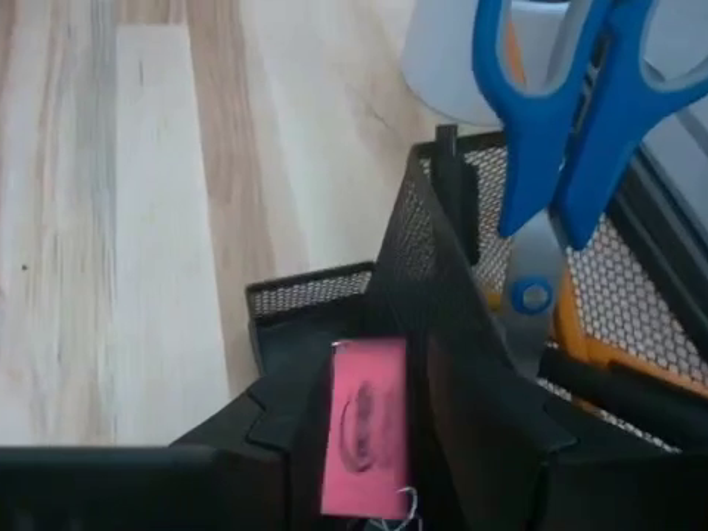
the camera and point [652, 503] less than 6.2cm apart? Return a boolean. true
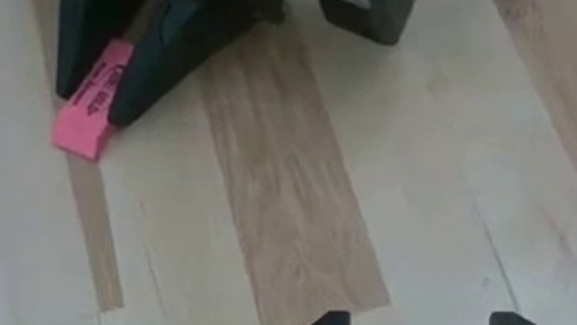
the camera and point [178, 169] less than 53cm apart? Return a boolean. true
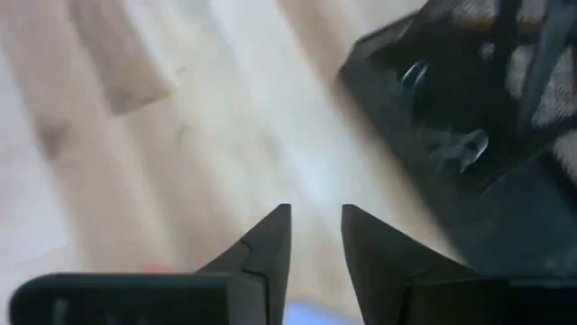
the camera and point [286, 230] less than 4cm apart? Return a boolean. false
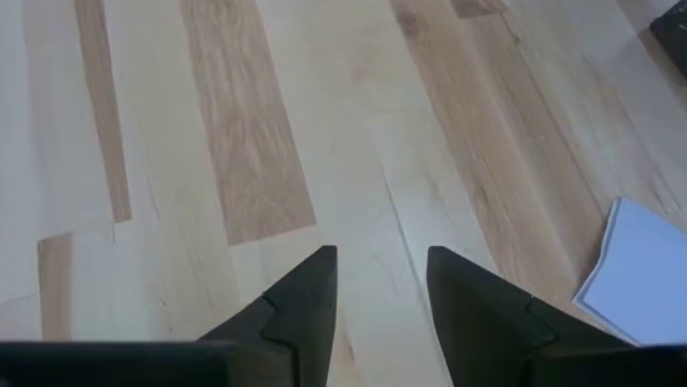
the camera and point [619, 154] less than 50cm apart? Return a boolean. true
